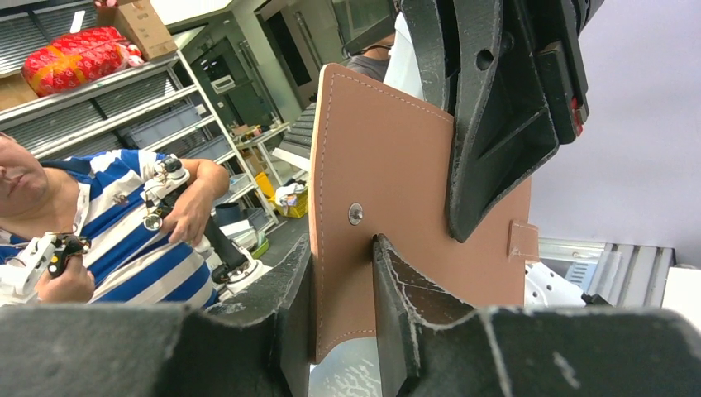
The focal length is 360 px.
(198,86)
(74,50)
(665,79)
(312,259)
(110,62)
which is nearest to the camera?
(312,259)

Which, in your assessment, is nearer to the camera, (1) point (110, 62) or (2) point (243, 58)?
(1) point (110, 62)

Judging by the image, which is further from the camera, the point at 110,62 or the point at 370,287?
the point at 110,62

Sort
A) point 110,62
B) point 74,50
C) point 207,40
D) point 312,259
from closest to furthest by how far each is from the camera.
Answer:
point 312,259 → point 74,50 → point 110,62 → point 207,40

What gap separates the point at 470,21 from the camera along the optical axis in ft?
0.508

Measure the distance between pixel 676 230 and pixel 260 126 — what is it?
5.032 meters

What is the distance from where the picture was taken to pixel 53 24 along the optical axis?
9.176ft

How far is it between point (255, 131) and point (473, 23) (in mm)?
5001

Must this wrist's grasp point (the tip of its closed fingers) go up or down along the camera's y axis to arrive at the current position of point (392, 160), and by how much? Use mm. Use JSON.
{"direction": "up", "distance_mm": 32}

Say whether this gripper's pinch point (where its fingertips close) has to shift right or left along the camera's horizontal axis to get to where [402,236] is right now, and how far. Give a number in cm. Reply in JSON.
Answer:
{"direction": "right", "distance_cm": 2.5}

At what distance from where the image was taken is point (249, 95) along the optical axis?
5123 mm

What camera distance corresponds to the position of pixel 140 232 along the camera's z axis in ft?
2.684

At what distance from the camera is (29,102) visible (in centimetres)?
242.4

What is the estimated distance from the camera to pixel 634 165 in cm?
54.5

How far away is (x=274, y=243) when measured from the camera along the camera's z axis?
3.390m

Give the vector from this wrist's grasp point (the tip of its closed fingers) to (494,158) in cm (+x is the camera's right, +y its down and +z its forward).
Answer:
(7.3, -3.7, 2.4)

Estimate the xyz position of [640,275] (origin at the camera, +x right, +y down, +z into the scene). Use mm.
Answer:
(456, 118, 554)

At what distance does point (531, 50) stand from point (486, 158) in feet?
0.170

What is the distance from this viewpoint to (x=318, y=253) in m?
0.123

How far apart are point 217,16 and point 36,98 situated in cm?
300.0

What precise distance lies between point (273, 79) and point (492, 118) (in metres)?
5.398

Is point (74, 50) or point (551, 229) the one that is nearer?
point (551, 229)

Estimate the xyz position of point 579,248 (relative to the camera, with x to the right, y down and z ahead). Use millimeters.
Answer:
(425, 90, 655)

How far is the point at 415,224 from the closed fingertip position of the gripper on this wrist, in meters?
0.032

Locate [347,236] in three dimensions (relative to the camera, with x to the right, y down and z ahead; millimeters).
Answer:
(0, 14, 133)

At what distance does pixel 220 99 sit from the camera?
491.4cm

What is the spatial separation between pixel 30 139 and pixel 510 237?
10.948ft
